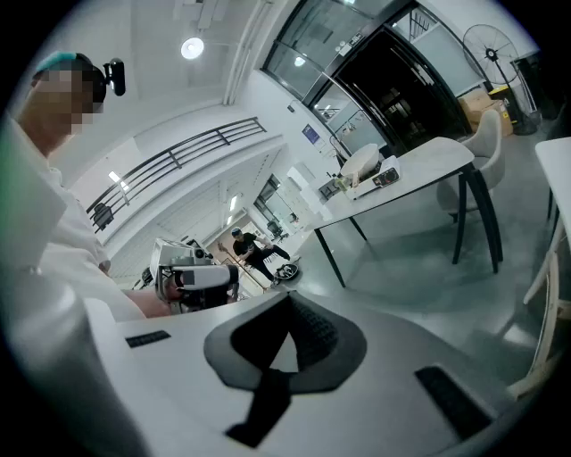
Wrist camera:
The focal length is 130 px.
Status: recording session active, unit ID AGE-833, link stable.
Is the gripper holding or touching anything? No object can be seen in the gripper's grasp.
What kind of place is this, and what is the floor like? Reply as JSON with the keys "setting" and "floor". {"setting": "large indoor room with a railed upper level", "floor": "smooth, grey and slightly shiny"}
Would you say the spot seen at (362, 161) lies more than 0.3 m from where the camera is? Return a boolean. True
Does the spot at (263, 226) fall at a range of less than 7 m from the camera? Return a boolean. True
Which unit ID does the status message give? AGE-833
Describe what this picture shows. A fisheye view of a bright, high-ceilinged indoor space with a white table and chair, a person at the left with a device mounted on their head, and another person sitting further back.
